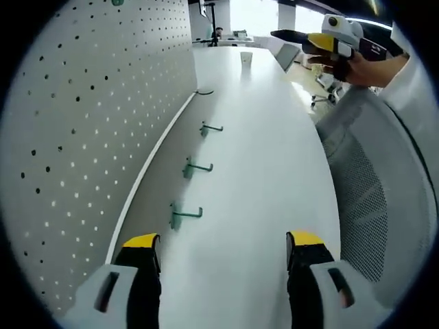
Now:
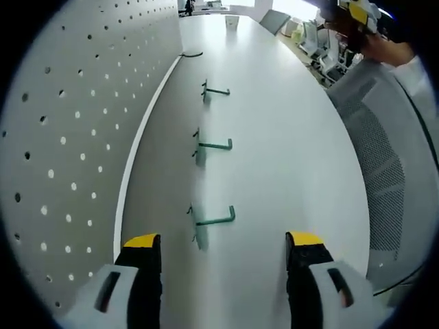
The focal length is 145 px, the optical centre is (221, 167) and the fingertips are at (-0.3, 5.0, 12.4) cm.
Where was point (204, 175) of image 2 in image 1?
[189, 185]
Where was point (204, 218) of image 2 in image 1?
[180, 211]
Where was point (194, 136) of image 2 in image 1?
[187, 159]
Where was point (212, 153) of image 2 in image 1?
[197, 172]
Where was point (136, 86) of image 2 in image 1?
[148, 115]
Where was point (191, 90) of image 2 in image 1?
[195, 126]
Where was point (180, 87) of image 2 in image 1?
[188, 122]
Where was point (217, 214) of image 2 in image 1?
[190, 210]
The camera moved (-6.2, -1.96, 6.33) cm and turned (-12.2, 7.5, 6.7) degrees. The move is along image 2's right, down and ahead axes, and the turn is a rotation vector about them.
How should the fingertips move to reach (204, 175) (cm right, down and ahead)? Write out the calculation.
Match in image 1: (189, 185)
Lens distortion: small
Without the rotation = (189, 185) rotated by (12.2, -7.5, -6.7) degrees = (169, 159)
Disparity in x = 169 - 204 = -35 px
Pixels from centre = 169 - 221 = -52 px
Depth = (focal length · move right - pixels from centre · move ahead) / disparity = (145 · (-6.2) - (-52) · 6.33) / (-35) = (-899 - (-329.16)) / (-35) = -569.84 / (-35) = 16.3 cm
Right of the camera = (x - centre x) · depth / focal length = (204 - 221) · 16.3 / 145 = -1.9 cm
Down from the camera = (y - centre y) · depth / focal length = (175 - 167) · 16.3 / 145 = 0.9 cm
From the fingertips = (right, down, depth) - fingertips = (-1.9, 0.9, 16.3) - (-0.3, 5.0, 12.4) = (-1.6, -4.1, 3.9) cm
If I closed now, would that point be between the fingertips? no
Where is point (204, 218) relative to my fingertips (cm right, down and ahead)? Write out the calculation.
Match in image 1: (180, 211)
Lens distortion: small
Without the rotation = (180, 211) rotated by (12.2, -7.5, -6.7) degrees = (165, 186)
Disparity in x = 165 - 204 = -39 px
Pixels from centre = 165 - 221 = -56 px
Depth = (focal length · move right - pixels from centre · move ahead) / disparity = (145 · (-6.2) - (-56) · 6.33) / (-39) = (-899 - (-354.48)) / (-39) = -544.52 / (-39) = 14.0 cm
Right of the camera ≈ -1.8 cm
Down from the camera ≈ 5.2 cm
From the fingertips = (right, down, depth) - fingertips = (-1.8, 5.2, 14.0) - (-0.3, 5.0, 12.4) = (-1.5, 0.2, 1.6) cm
If I closed now, would that point be between the fingertips? no
